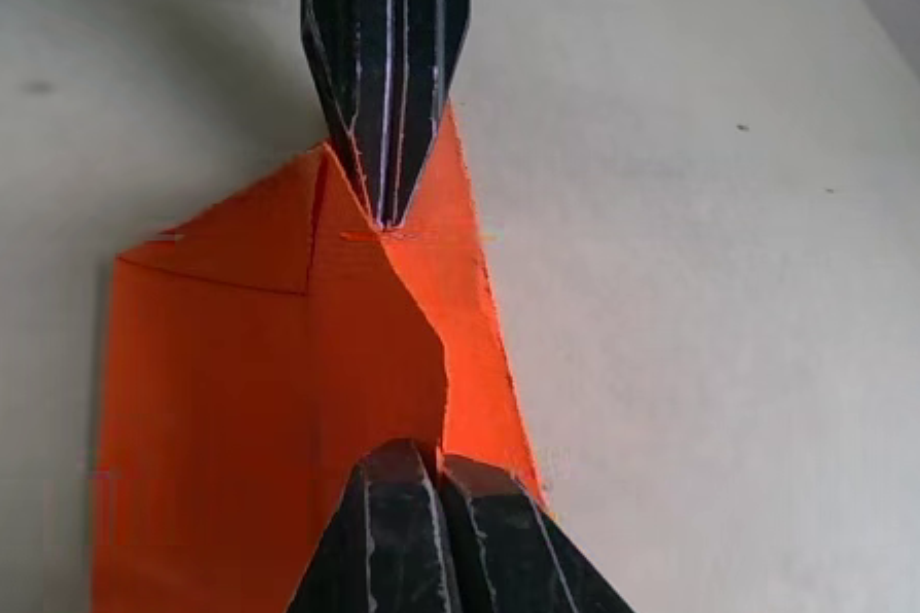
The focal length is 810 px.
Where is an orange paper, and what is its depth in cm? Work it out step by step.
Location: (287, 338)
Edge pixels: (98, 490), (513, 394)
Apparent size = √((513 - 98)² + (490 - 394)²) = 426 px
True size ≈ 7.6 cm
Distance = focal length · true size / apparent size = 810 · 7.6 / 426 = 14.5 cm
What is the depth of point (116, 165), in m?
0.153
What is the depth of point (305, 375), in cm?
14.0
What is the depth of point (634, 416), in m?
0.161
